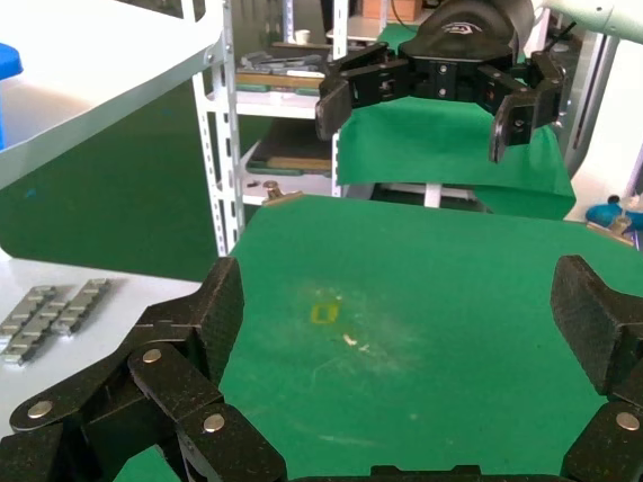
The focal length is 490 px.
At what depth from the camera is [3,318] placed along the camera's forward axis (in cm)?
79.2

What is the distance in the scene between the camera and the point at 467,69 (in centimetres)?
33.0

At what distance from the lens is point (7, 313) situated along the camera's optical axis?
31.56 inches

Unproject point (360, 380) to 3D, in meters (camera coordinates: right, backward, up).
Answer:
(0.044, -0.537, -0.153)

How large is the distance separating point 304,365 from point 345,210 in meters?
0.345

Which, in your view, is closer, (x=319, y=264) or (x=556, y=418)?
(x=556, y=418)

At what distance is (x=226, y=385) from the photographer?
52.9 cm

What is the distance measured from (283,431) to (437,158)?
4.093 feet

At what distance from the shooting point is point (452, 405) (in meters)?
0.507

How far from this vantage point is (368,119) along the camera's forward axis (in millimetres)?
1538

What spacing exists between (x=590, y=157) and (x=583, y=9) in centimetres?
189.6

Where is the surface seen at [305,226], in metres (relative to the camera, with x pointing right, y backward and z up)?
(-0.023, -0.790, 0.023)

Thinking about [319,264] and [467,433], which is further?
[319,264]

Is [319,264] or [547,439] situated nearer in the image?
[547,439]

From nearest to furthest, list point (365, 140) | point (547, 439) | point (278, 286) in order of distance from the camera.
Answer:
point (547, 439) < point (278, 286) < point (365, 140)

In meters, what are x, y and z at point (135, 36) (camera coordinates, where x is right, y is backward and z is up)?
(-0.215, -0.585, 0.238)

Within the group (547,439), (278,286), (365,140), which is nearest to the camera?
(547,439)

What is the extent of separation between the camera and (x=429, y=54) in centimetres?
33.1

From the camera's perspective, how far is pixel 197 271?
2204 mm

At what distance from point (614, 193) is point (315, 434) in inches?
88.80

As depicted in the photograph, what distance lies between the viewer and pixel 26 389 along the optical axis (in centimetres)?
67.4

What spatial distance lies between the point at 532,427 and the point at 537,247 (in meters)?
0.350

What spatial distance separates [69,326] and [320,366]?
42.7 cm
